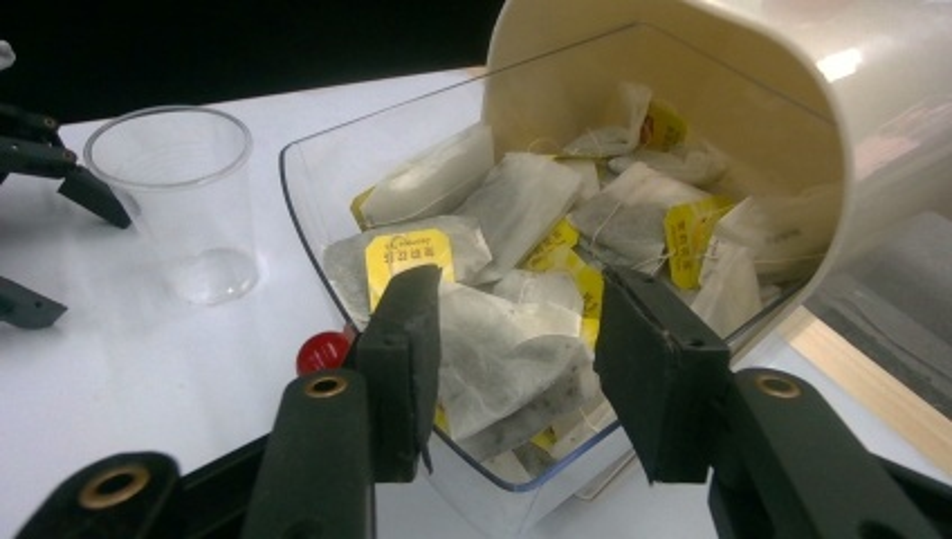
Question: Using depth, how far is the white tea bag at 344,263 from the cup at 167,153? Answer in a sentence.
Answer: The straight-line distance between the white tea bag at 344,263 and the cup at 167,153 is 6.4 in.

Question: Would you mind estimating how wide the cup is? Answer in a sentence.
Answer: A gripper closing on the cup needs an opening of about 2.4 in.

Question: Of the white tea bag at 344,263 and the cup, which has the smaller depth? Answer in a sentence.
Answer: Of the cup and the white tea bag at 344,263, the one nearer the lens is the white tea bag.

